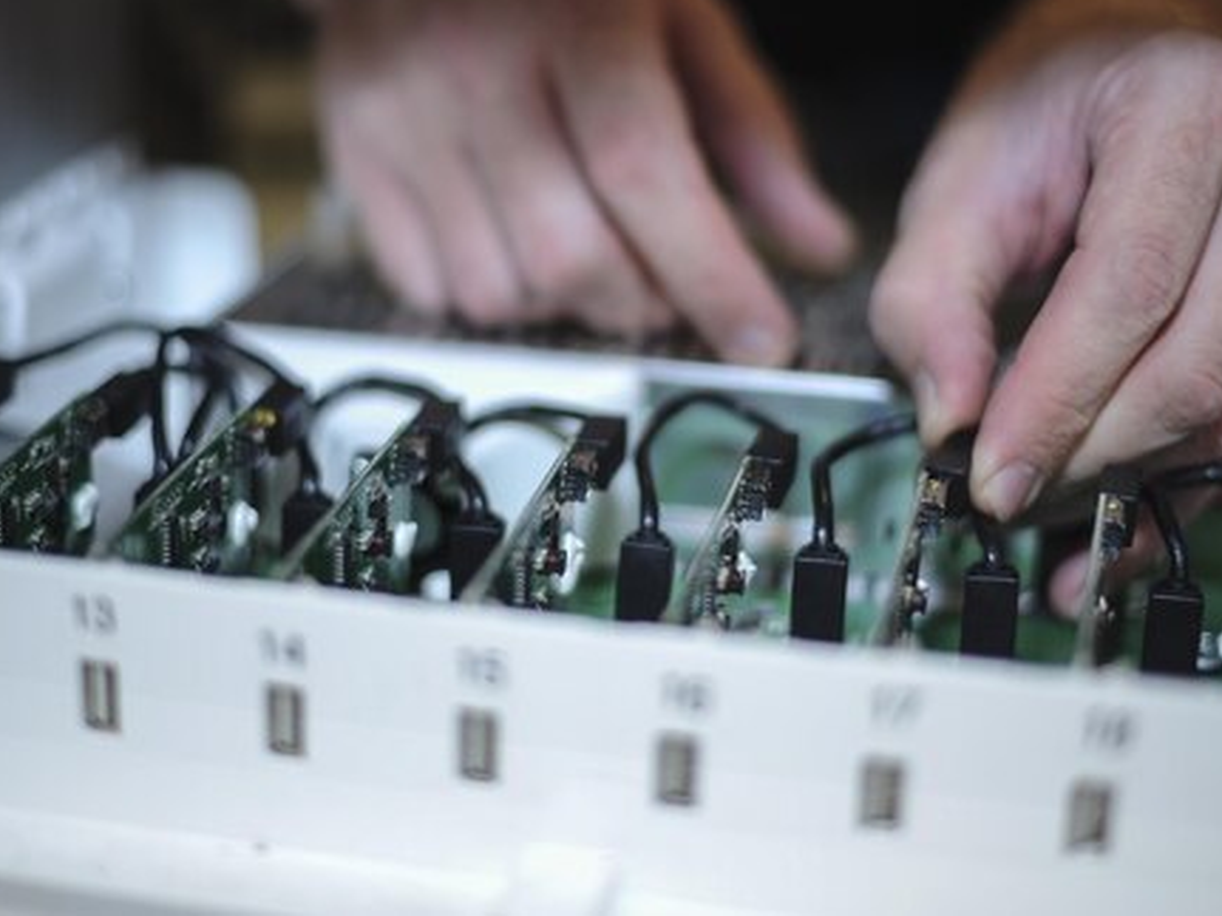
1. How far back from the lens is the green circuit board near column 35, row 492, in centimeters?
The green circuit board near column 35, row 492 sits 53.3 cm from the camera.
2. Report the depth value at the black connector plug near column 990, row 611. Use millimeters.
Along the camera's viewing axis, the black connector plug near column 990, row 611 is 519 mm out.
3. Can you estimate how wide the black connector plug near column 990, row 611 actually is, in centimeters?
Width-wise, the black connector plug near column 990, row 611 comes in at 0.9 cm.
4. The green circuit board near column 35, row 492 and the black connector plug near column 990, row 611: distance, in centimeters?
The vector from the green circuit board near column 35, row 492 to the black connector plug near column 990, row 611 has a length of 17.2 cm.
